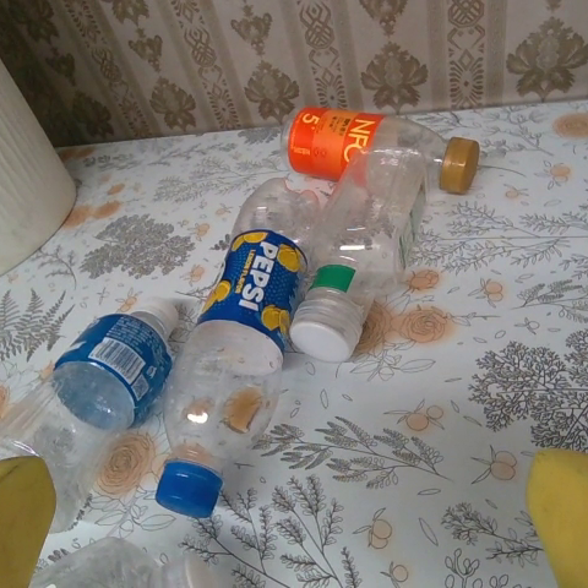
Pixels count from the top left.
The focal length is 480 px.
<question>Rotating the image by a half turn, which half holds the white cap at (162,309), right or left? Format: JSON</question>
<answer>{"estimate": "right"}</answer>
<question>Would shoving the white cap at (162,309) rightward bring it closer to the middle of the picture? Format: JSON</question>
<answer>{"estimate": "yes"}</answer>
